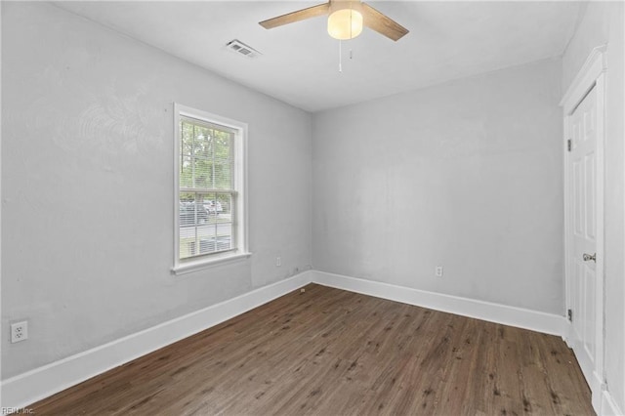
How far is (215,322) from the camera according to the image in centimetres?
318

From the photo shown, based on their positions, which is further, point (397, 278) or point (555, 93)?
point (397, 278)

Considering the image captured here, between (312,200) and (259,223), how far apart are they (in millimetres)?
1185

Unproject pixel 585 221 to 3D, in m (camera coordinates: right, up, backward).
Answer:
(2.14, -0.10, -2.27)

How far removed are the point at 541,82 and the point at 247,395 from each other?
155 inches

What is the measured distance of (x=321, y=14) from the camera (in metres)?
1.89

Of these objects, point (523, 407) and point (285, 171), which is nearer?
point (523, 407)

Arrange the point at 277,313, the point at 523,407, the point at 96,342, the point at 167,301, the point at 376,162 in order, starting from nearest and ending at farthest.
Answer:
the point at 523,407, the point at 96,342, the point at 167,301, the point at 277,313, the point at 376,162

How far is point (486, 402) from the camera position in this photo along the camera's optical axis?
194 cm

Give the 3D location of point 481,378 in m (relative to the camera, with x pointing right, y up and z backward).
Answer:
(1.29, -1.29, -2.20)

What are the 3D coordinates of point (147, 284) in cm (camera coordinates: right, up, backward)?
(-150, -70, -265)

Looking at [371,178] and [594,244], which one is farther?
[371,178]

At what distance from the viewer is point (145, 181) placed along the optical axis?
8.68 feet

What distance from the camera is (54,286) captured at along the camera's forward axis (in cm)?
210

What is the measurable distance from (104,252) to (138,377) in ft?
3.35

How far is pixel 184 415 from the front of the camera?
72.4 inches

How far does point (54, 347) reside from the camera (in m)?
2.09

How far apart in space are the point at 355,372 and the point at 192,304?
5.80 ft

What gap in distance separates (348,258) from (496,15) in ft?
10.6

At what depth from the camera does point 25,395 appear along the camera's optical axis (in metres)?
1.94

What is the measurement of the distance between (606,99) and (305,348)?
2.87 meters

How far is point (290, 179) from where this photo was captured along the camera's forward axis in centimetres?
433

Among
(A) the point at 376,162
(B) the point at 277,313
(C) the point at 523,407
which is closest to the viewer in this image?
(C) the point at 523,407
